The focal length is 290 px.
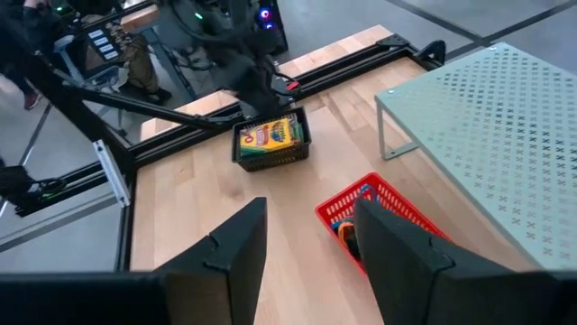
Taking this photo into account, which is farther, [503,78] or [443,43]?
[443,43]

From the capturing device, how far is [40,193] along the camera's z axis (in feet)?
2.279

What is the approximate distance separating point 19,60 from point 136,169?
29.6 cm

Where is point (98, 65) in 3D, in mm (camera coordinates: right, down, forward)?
(-1216, -614, 1866)

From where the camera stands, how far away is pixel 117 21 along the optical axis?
5.464 feet

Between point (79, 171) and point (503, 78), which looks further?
point (79, 171)

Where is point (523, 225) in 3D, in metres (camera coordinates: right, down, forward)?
(0.221, 0.060, 0.271)

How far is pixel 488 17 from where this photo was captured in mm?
2272

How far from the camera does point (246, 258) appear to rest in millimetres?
72

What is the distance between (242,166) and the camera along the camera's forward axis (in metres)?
0.572

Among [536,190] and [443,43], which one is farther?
[443,43]

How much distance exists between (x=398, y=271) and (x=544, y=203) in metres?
0.300

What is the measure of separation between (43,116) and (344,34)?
3.197 metres

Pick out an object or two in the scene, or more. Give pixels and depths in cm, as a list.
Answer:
- red basket [393, 197]: 43.0 cm

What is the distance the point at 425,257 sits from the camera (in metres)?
0.064

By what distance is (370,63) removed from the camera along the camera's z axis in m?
0.716

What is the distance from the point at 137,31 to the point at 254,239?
1.916m

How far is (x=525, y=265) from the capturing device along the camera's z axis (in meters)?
0.368
